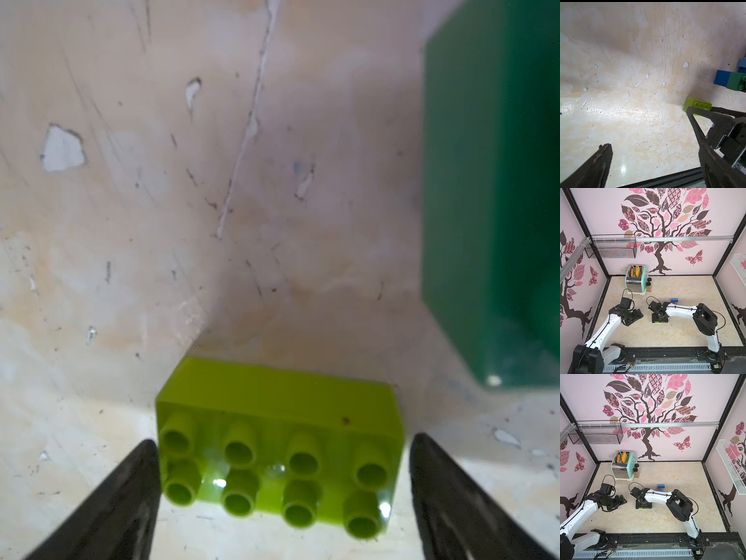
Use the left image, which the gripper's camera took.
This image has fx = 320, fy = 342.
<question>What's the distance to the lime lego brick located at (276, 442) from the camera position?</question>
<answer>8.3 cm</answer>
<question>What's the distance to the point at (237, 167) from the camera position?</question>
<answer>8.3 cm</answer>
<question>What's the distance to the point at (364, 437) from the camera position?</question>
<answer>7.9 cm</answer>
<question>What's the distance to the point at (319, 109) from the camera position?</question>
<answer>7.6 cm</answer>
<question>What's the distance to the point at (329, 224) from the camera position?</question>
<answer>8.4 cm</answer>
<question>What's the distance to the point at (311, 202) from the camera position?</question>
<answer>8.3 cm</answer>
